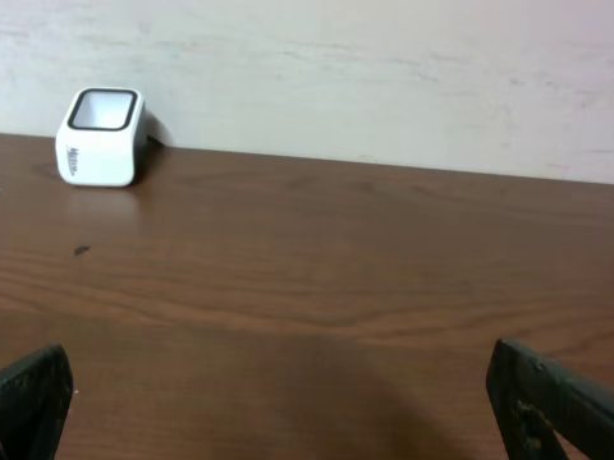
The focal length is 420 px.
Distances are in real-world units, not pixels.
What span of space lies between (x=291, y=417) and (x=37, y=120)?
56.2 centimetres

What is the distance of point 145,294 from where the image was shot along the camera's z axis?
1.088 ft

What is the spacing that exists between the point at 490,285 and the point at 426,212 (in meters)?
0.130

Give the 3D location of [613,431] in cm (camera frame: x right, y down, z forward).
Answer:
(4.4, 2.9, 6.3)

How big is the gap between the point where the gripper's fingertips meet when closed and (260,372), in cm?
19.9

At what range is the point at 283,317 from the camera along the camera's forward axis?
1.077 ft

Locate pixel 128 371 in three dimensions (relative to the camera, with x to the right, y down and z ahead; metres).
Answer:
(-0.120, 0.095, 0.269)

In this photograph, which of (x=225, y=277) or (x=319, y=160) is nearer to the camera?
(x=225, y=277)

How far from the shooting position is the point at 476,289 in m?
0.387

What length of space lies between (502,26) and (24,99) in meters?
0.637

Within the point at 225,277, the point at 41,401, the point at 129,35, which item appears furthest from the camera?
the point at 129,35

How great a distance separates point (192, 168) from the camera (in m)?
0.537

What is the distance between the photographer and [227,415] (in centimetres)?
25.3

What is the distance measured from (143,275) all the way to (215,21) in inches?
13.33

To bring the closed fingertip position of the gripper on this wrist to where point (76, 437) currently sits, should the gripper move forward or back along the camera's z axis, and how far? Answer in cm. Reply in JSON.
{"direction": "forward", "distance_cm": 13.3}

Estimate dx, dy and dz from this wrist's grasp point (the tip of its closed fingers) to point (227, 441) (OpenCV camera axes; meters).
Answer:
(-0.038, 0.089, 0.144)

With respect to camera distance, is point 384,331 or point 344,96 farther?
point 344,96

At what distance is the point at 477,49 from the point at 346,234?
0.981ft

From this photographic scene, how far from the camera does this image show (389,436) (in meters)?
0.255

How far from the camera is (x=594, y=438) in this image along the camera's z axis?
65mm

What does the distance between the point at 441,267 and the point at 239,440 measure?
0.254 m

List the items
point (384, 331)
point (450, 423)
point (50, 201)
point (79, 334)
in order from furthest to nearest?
point (50, 201)
point (384, 331)
point (79, 334)
point (450, 423)

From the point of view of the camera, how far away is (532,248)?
45.8 centimetres

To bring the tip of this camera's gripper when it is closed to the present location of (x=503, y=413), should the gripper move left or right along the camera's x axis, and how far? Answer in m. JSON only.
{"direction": "right", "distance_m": 0.049}

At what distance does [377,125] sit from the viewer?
57.9 cm

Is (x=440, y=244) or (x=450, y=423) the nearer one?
(x=450, y=423)

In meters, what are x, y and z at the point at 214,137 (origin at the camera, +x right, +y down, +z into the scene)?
(-0.133, -0.133, 0.585)
